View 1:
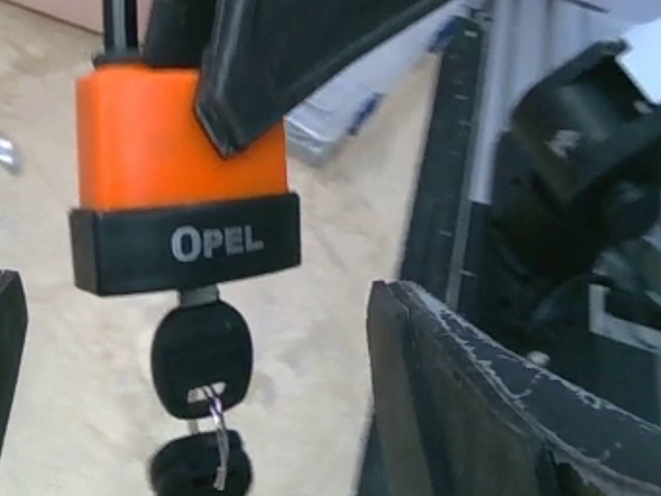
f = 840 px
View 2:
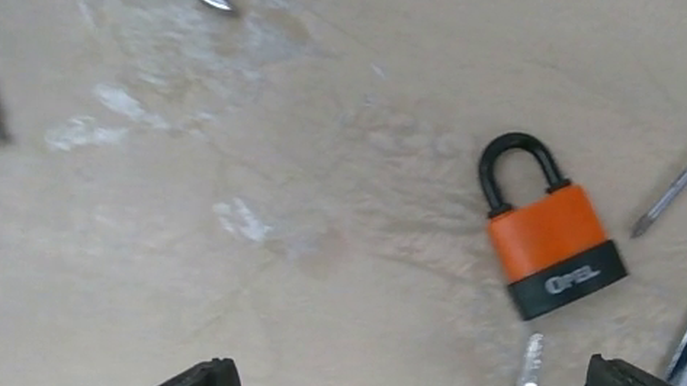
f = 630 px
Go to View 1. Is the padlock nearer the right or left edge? left
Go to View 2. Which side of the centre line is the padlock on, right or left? right
